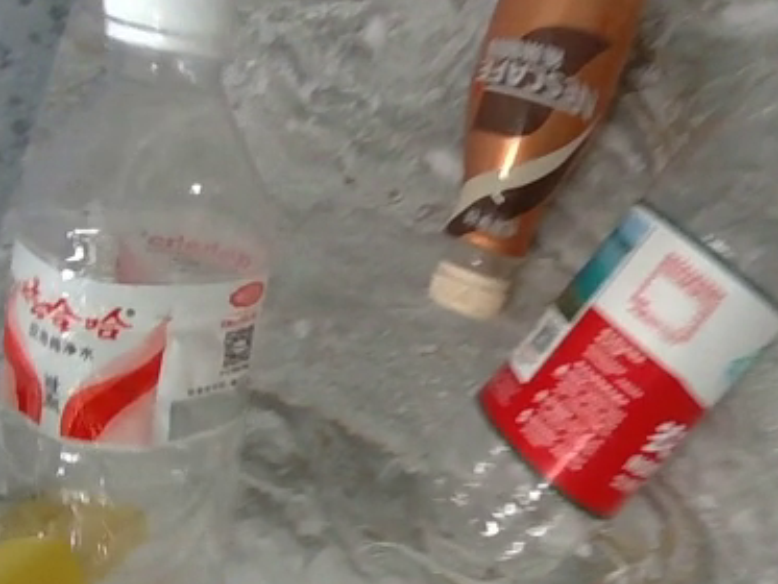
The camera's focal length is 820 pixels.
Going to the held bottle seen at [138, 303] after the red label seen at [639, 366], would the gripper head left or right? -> left
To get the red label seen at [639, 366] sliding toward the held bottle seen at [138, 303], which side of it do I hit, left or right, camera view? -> right
